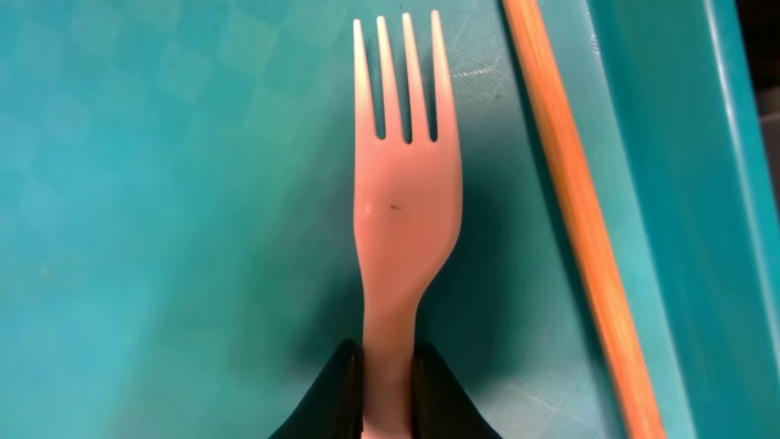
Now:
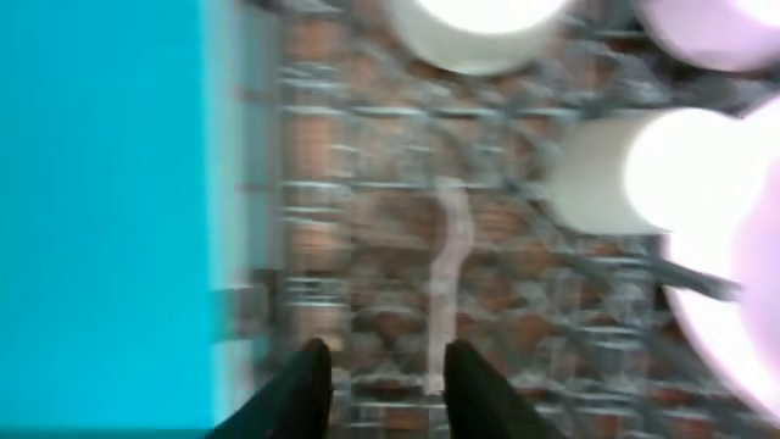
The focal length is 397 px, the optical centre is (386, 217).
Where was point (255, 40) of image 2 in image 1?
out of view
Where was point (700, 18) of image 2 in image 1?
out of view
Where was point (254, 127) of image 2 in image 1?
out of view
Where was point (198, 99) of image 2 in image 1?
out of view
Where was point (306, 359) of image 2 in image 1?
on the gripper
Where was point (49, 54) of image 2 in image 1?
out of view
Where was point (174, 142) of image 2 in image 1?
out of view
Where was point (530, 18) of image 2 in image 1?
out of view
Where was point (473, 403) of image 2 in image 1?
on the gripper
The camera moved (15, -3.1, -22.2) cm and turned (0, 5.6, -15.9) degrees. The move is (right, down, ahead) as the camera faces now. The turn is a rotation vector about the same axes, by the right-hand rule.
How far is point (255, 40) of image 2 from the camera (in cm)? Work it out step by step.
In image 1: out of view, so can't triangulate
Depth ≈ 25.5 cm
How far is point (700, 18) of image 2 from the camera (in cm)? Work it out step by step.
In image 1: out of view, so can't triangulate
Depth ≈ 20.7 cm
